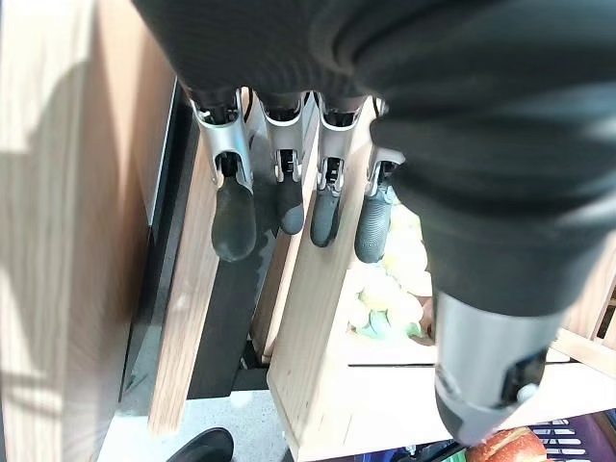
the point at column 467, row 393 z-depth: 7 centimeters.
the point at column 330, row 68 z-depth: 7 centimeters.
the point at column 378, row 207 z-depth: 14 centimeters.
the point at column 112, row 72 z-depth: 7 centimeters.
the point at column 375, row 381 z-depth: 22 centimeters.
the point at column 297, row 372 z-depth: 18 centimeters.
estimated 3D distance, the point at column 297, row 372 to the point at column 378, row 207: 11 centimeters.
